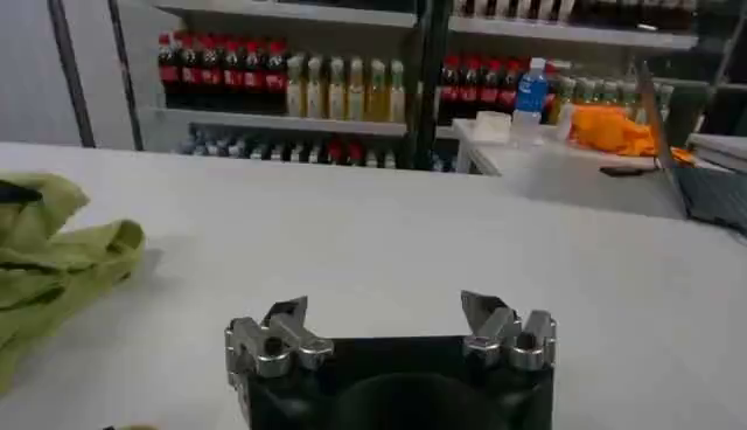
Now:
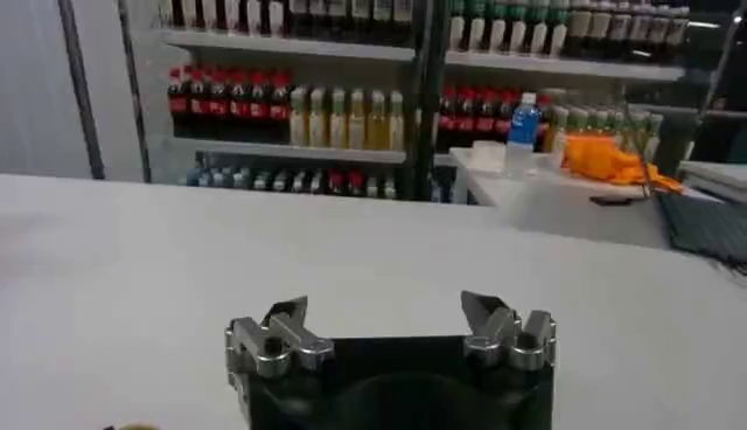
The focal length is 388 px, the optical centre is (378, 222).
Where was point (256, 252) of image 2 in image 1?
[251, 220]
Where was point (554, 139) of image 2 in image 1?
[561, 110]
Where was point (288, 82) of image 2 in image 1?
[284, 50]
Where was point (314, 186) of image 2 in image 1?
[312, 158]
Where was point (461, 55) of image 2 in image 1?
[465, 21]
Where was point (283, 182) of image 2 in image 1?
[279, 155]
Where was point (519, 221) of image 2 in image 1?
[528, 191]
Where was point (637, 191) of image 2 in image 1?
[648, 162]
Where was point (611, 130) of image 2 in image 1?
[619, 102]
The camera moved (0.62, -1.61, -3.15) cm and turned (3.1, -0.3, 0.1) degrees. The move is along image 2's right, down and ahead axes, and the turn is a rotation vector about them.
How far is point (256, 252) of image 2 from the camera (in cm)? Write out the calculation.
Match in image 1: (251, 220)
Lens distortion: small
Without the rotation = (251, 220) rotated by (-3.1, 0.3, -0.1) degrees = (253, 241)
Shift in y = 241 − 252 = -11 px
Pixels from centre = 241 − 222 = 19 px
Depth = (focal length × move down − pixels from centre × move ahead) ÷ shift = (388 × (-1.61) − 19 × (-3.15)) ÷ (-11) = (-624.68 − (-59.85)) ÷ (-11) = -564.83 ÷ (-11) = 51.3 cm
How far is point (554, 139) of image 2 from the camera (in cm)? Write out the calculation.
Match in image 1: (561, 110)
Lens distortion: small
Without the rotation = (561, 110) rotated by (-3.1, 0.3, -0.1) degrees = (561, 132)
Shift in x = 561 − 554 = 7 px, too small to triangulate
Depth ≈ 145.4 cm
